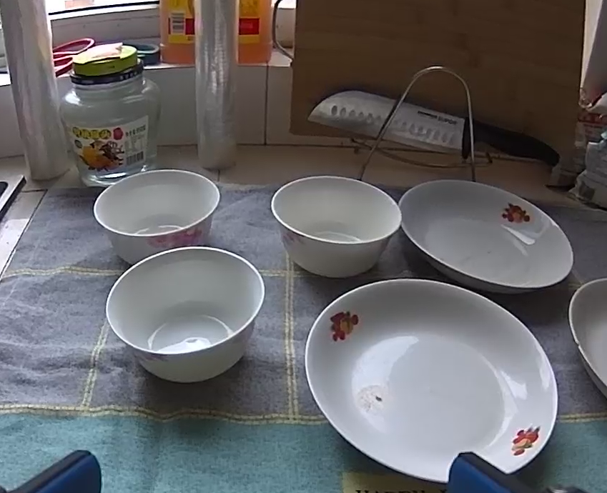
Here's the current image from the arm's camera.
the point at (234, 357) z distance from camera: 35.5 cm.
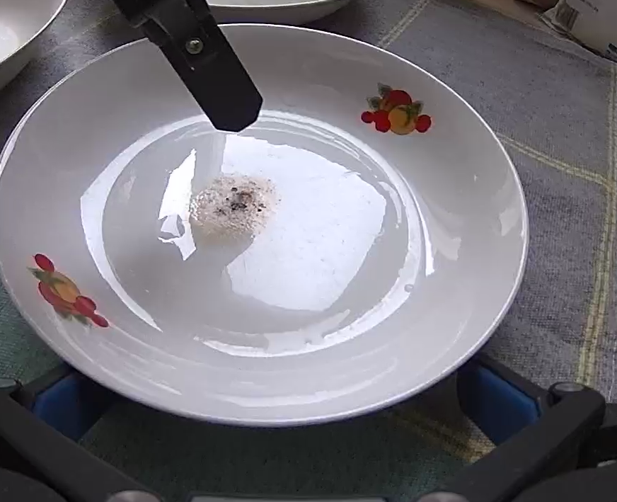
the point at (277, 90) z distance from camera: 22.2 cm.
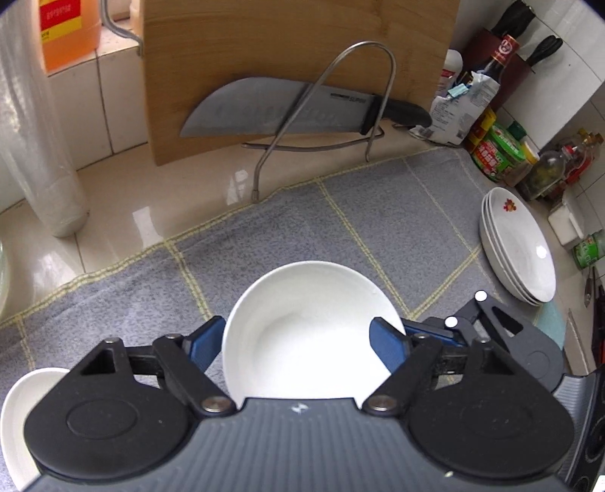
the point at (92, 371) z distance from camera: 7.0 cm.
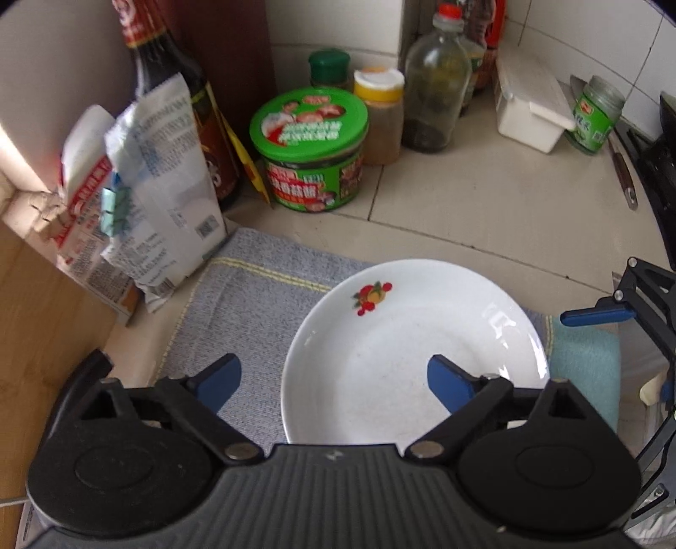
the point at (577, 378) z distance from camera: 21.3 cm.
